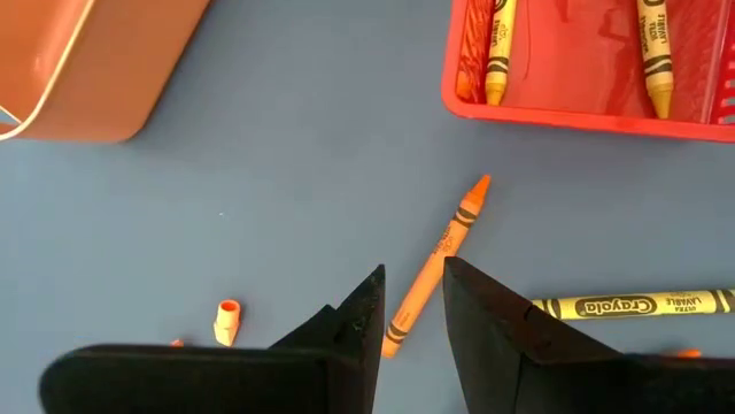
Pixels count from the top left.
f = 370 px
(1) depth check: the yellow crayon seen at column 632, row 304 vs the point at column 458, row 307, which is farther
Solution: The yellow crayon seen at column 632, row 304
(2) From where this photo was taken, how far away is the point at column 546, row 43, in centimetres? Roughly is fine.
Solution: ~16 cm
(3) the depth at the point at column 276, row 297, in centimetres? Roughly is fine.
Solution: ~19 cm
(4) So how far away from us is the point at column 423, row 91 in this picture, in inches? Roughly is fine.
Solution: ~7 in
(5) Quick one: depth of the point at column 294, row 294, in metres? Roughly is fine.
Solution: ~0.19 m
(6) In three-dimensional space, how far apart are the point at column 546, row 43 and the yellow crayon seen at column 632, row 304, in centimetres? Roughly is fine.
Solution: ~11 cm
